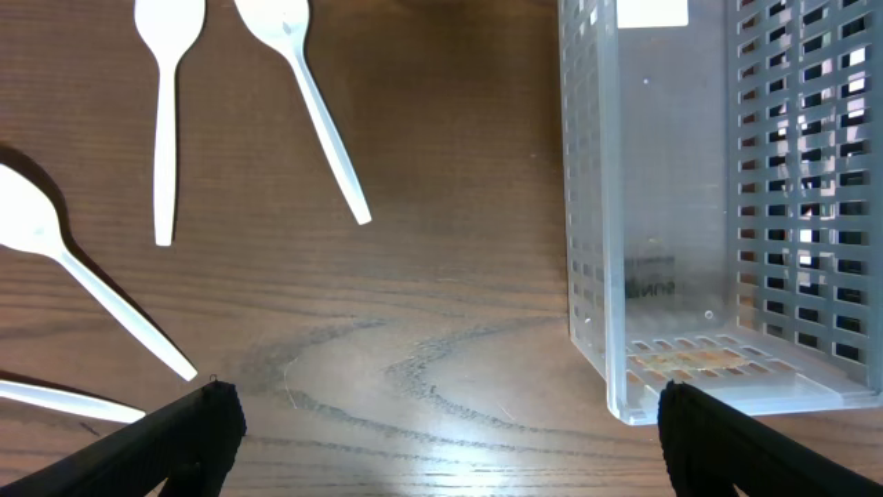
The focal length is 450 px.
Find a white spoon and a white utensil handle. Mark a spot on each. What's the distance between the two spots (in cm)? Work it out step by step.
White spoon: at (29, 218), depth ≈ 25.0 cm
White utensil handle: at (130, 318), depth ≈ 26.3 cm
Offset in the image plane ≈ 7.6 cm
Depth offset = 26.3 - 25.0 = 1.3 cm
Total distance = sqrt(offset in the image plane^2 + depth offset^2) = sqrt(7.6^2 + 1.3^2) = 7.7 cm
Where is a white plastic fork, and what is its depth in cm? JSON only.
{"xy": [173, 32], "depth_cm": 25.3}
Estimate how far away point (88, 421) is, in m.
0.265
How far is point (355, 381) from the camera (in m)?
0.275
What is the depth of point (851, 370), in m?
0.210
